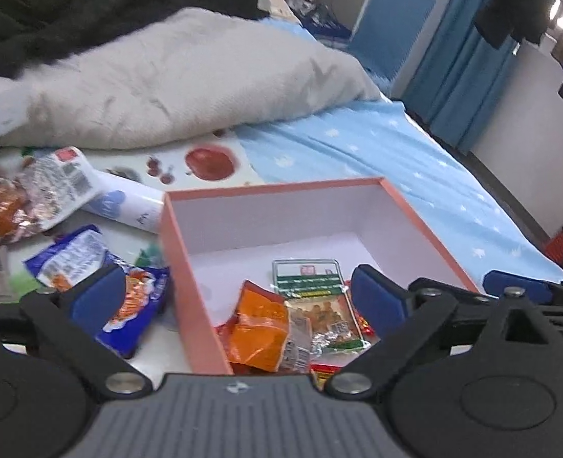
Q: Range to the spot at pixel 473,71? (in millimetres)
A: The camera is 2054 millimetres from the spot at pixel 473,71.
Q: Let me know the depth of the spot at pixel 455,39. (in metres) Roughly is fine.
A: Maybe 2.11 metres.
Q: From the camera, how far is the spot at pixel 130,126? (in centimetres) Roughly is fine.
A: It's about 57 centimetres away.
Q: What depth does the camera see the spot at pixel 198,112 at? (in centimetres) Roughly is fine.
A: Roughly 63 centimetres.
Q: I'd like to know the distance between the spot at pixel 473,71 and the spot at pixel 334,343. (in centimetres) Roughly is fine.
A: About 226 centimetres.
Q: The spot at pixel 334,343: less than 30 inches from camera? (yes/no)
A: Yes
